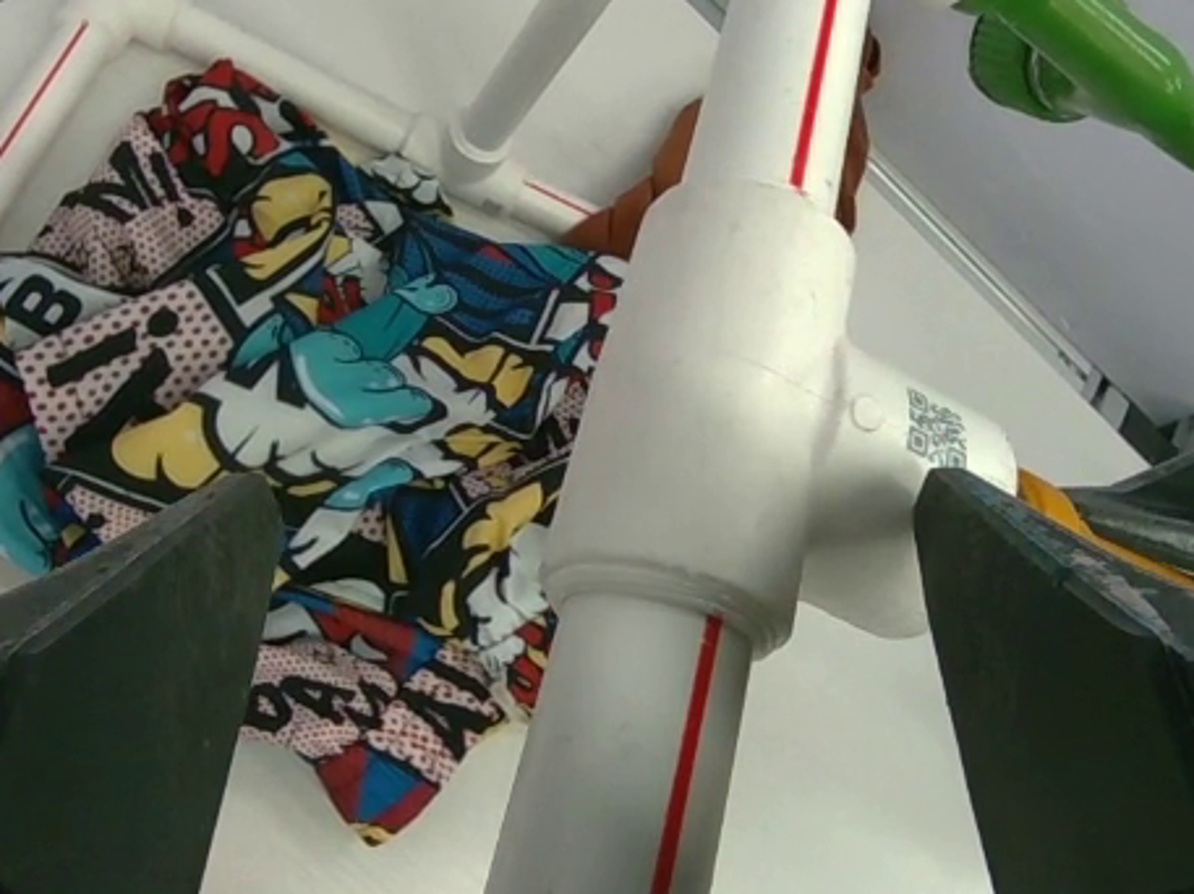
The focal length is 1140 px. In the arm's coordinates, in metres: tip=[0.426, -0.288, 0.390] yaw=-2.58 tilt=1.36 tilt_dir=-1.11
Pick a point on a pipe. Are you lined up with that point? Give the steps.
Pipe: pixel (602, 866)
Going straight down, the gripper lands at: (591, 487)
Offset right in the image ≈ 0.000 m
Offset up in the image ≈ -0.046 m
Image right, in the arm's axes = (cos(yaw), sin(yaw)) = (cos(-2.58), sin(-2.58)) = (-0.846, -0.533)
Image up, in the arm's axes = (-sin(yaw), cos(yaw)) = (0.533, -0.846)
Move = offset right × image right + offset up × image up = 0.000 × (-0.846, -0.533) + (-0.046) × (0.533, -0.846) = (-0.025, 0.039) m
Target = tip + move = (0.426, -0.288) + (-0.025, 0.039) = (0.401, -0.249) m
Length of the move = √((-0.025)² + 0.039²) = 0.046 m
Lined up (within 0.02 m)? 0.046 ≥ 0.02, so no
